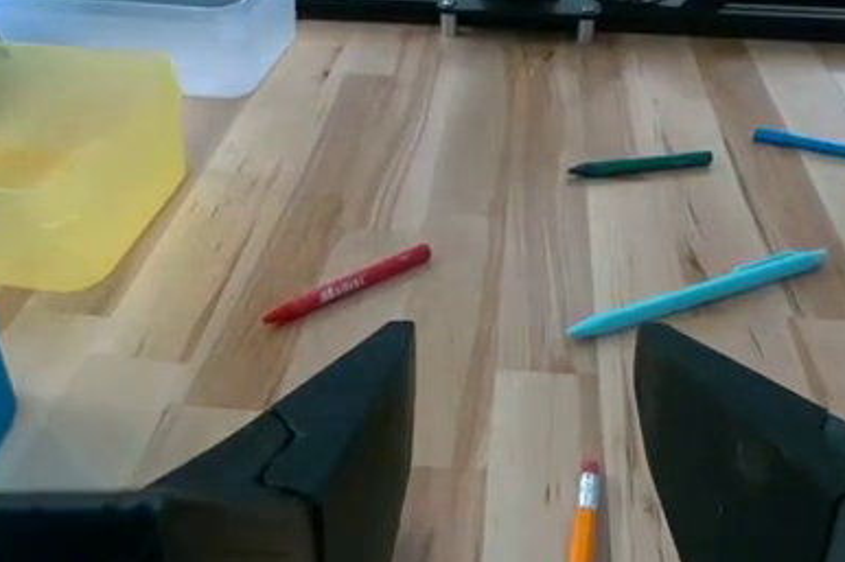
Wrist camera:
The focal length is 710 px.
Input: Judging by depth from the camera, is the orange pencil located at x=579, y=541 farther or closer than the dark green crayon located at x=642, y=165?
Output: Closer.
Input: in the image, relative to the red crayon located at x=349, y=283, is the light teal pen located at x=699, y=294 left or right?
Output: Right.
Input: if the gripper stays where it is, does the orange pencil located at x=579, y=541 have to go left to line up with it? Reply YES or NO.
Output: YES.
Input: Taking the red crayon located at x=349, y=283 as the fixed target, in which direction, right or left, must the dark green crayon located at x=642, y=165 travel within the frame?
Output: Left.
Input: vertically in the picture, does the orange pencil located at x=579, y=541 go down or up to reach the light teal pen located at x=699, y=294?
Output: Up.
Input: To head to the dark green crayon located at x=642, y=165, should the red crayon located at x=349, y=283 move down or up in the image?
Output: Up.
